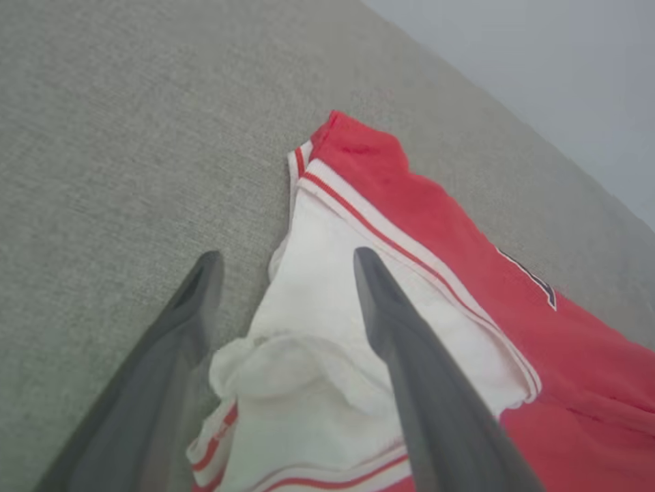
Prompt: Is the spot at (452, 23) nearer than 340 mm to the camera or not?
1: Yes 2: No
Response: 2

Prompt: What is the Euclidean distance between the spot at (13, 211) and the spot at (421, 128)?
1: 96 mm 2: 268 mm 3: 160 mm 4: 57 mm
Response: 2

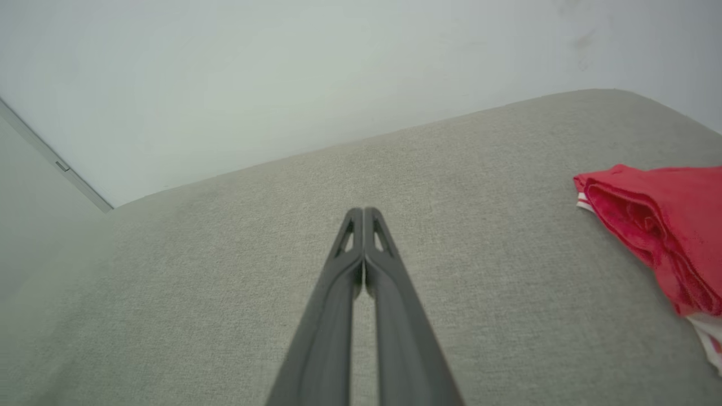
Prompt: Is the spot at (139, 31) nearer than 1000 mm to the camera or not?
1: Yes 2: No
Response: 1

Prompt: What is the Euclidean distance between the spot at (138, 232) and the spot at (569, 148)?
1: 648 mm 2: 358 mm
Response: 1

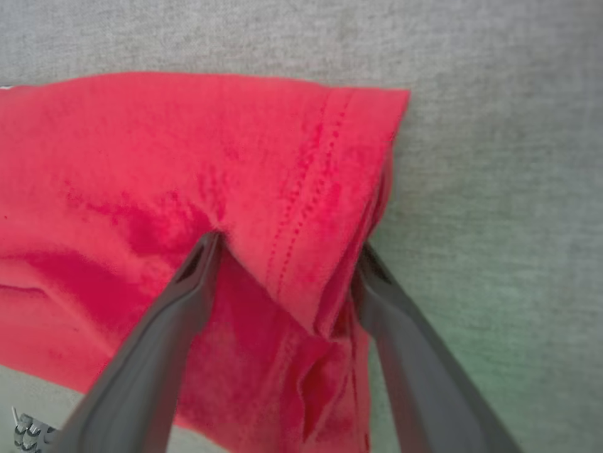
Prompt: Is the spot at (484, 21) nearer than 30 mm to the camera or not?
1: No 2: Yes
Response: 1

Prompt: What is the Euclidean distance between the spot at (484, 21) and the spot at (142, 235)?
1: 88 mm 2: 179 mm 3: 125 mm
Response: 3

